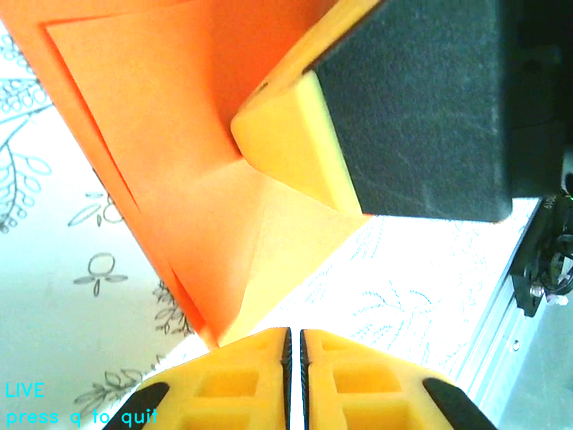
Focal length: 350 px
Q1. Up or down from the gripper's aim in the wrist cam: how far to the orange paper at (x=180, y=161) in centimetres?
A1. 4.4 cm up.

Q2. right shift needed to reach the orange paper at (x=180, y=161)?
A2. No.

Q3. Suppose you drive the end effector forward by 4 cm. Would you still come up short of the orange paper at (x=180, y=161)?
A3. No.

